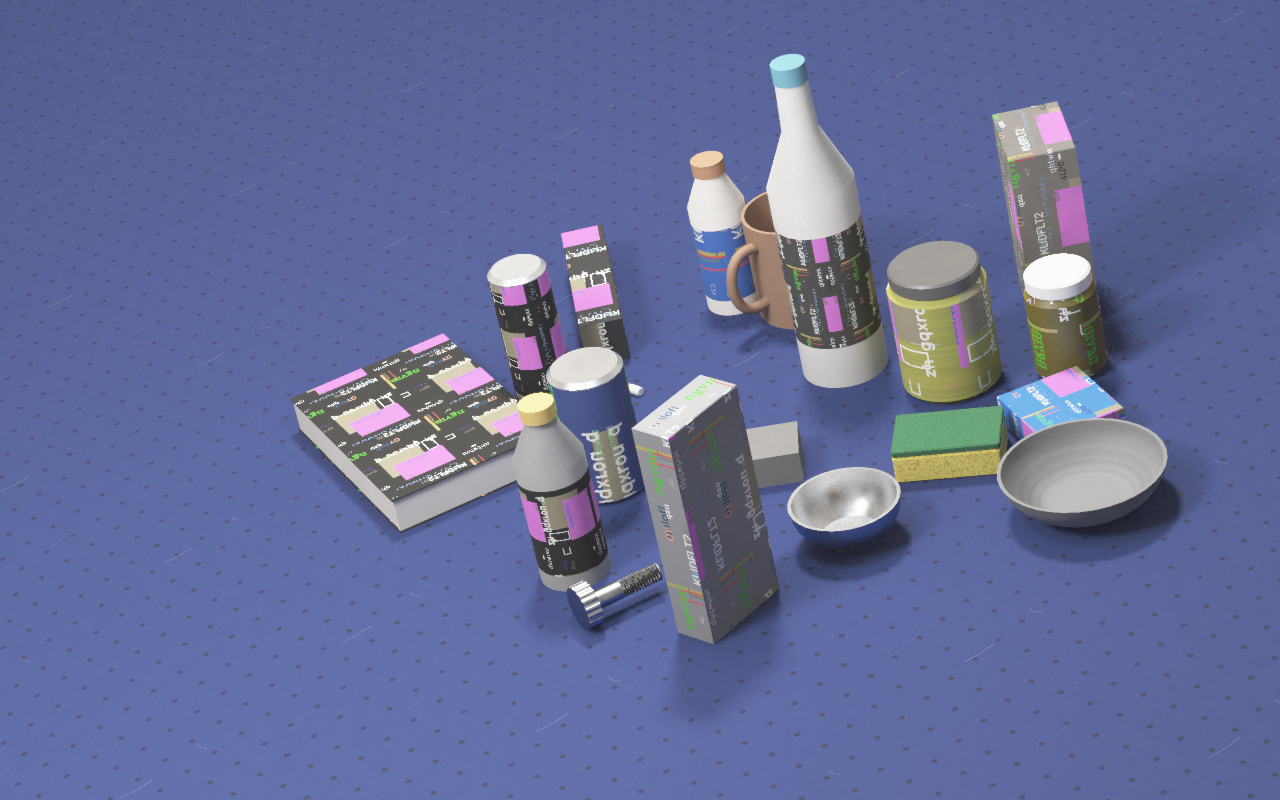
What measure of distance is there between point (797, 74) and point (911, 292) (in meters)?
0.208

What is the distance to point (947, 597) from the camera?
3.084m

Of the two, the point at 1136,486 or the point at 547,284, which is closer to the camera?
the point at 1136,486

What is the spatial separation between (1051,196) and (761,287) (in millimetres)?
299

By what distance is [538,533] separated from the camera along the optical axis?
10.417ft

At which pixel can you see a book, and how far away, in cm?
(416,431), 339.8 cm

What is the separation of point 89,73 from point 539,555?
1.283 meters

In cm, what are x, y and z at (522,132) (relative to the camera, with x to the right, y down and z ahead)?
(-11.9, -27.1, 393.1)

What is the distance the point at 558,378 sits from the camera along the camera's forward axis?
127.99 inches

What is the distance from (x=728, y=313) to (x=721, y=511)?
1.645 ft

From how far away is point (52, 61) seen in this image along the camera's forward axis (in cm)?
430.5

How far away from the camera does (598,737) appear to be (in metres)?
3.013

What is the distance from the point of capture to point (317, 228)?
3.838m

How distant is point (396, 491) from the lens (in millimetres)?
3319

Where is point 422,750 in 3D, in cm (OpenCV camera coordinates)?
(-17.1, 27.5, 304.4)

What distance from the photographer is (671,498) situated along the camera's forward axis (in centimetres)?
302.7

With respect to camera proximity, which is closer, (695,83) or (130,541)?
(130,541)

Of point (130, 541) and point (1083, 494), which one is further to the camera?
point (130, 541)

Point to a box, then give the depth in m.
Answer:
[1041,185], 3.326 m
